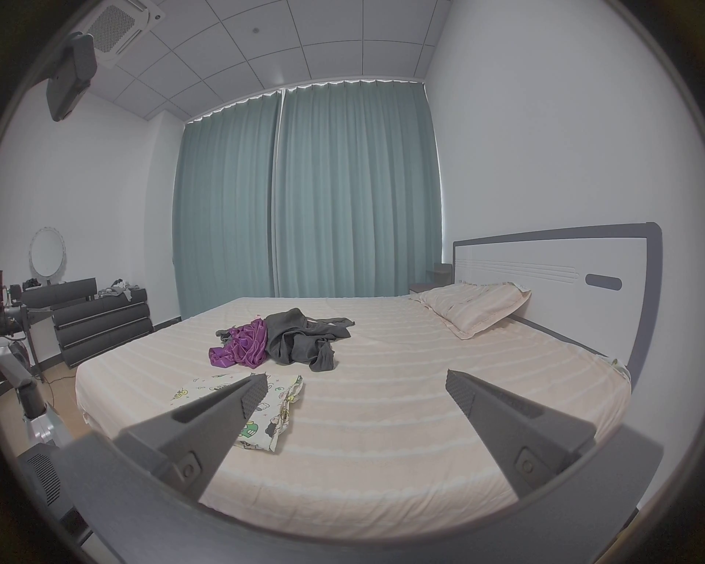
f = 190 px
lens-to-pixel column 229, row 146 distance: 1.74 metres
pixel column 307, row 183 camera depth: 1.78 metres
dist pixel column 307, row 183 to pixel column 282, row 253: 0.77 metres
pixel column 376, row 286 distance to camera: 1.91 metres
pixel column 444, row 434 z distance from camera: 0.29 metres
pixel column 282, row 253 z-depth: 1.89 metres
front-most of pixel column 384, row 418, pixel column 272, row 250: pixel column 384, row 418
